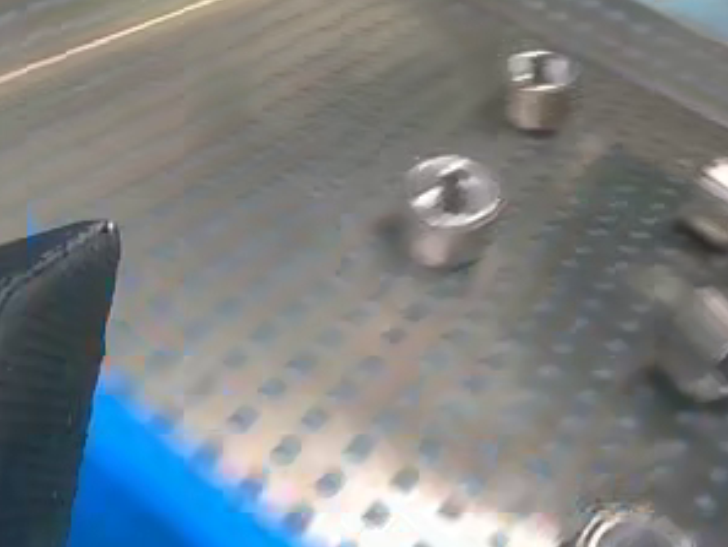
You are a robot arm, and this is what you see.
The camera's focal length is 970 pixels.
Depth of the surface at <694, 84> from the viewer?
19.6 inches from the camera.
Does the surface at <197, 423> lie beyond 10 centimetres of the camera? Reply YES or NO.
YES
